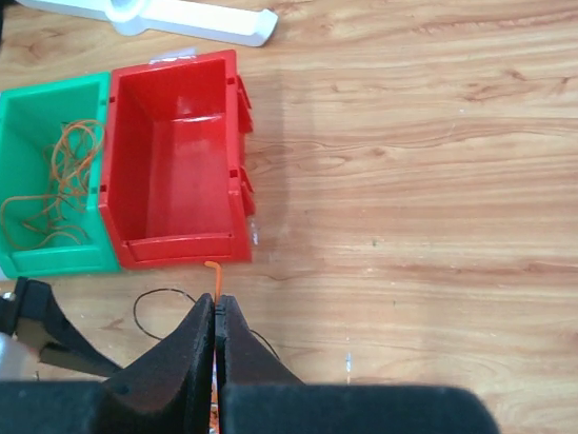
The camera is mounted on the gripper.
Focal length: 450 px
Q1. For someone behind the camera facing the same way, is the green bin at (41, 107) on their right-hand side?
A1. no

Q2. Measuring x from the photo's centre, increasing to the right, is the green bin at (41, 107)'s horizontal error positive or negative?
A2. negative

